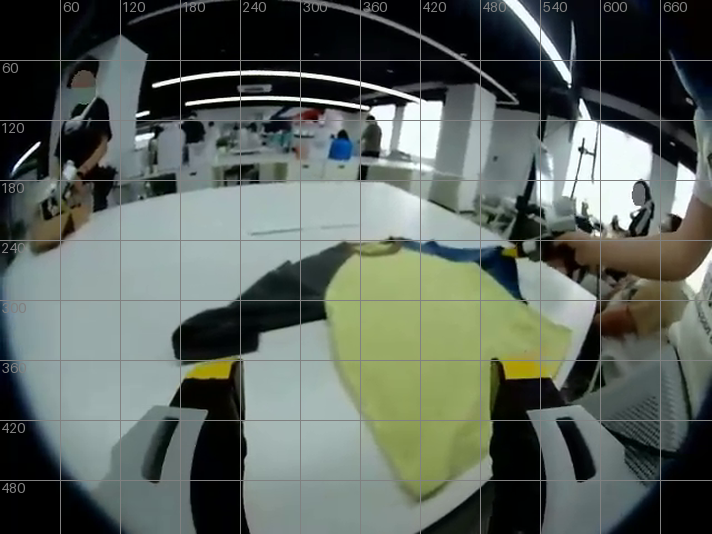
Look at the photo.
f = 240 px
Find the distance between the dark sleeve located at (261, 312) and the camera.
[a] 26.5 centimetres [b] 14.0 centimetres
a
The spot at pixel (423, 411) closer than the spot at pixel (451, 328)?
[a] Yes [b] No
a
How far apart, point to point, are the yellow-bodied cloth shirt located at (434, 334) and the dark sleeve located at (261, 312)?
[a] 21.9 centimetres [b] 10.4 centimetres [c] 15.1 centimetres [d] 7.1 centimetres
a
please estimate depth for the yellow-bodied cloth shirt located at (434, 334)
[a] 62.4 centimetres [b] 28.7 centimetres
b
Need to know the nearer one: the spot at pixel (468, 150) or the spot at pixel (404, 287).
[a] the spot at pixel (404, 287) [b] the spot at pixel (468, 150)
a
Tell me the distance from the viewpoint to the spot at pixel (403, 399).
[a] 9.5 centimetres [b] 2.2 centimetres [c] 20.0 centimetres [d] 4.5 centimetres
c
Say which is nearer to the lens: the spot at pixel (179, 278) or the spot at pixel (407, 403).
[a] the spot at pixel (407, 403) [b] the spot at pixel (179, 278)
a
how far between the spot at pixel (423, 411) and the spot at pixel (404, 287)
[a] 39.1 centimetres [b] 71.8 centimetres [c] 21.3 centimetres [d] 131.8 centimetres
c
